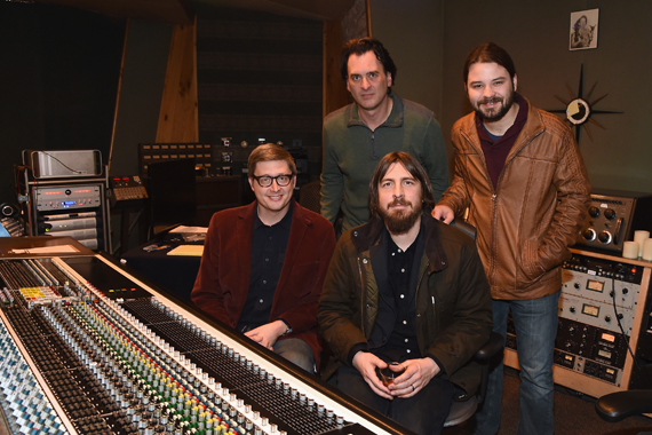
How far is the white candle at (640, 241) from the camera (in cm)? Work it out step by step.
Opposite edges: (642, 230), (638, 257)
Real span ≈ 14.5 cm
Span in the image = sqrt((642 - 638)^2 + (257 - 230)^2) = 27 px
Focal length ≈ 550 px
Depth = focal length * real span / span in the image = 550 * 14.5 / 27 = 295.4 cm
